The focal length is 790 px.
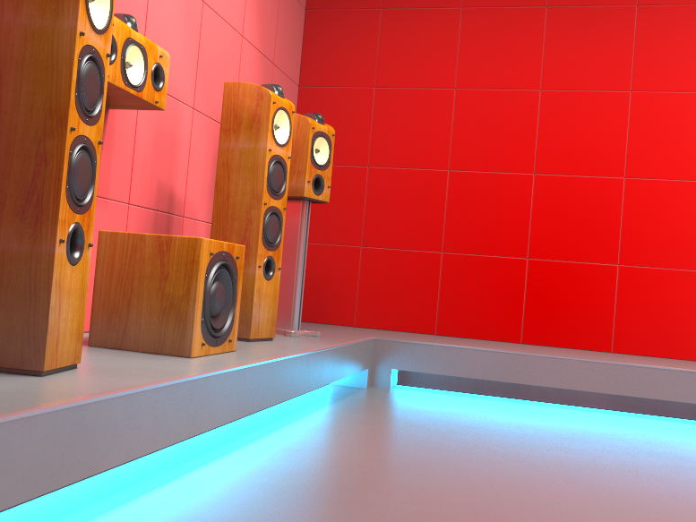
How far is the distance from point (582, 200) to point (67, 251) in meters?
3.51

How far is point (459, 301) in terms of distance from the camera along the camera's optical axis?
4.78m

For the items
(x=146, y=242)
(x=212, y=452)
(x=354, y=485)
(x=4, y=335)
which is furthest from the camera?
(x=146, y=242)

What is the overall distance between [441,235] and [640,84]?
142 cm

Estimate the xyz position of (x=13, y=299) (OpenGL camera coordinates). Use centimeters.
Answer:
(-73, -8, -171)

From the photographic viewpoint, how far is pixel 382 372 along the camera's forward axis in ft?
13.3

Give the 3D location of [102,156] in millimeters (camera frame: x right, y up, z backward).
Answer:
(-906, 387, -2898)

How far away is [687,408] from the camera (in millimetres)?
3901

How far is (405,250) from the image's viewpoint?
4.87m

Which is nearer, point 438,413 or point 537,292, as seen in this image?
point 438,413

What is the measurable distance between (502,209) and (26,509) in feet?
11.9

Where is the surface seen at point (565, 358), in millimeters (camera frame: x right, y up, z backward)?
(1040, -467, -3851)

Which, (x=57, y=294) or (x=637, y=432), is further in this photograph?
(x=637, y=432)

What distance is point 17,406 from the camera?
1.35 meters

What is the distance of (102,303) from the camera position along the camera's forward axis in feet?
7.91

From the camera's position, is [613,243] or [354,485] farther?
[613,243]

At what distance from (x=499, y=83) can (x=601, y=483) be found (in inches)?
118

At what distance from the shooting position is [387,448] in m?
2.54

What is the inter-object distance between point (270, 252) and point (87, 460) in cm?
178

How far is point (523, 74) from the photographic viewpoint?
4755 mm

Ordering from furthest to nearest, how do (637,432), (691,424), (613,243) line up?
(613,243) → (691,424) → (637,432)

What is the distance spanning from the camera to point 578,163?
15.3 ft

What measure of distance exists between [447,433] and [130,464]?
127cm
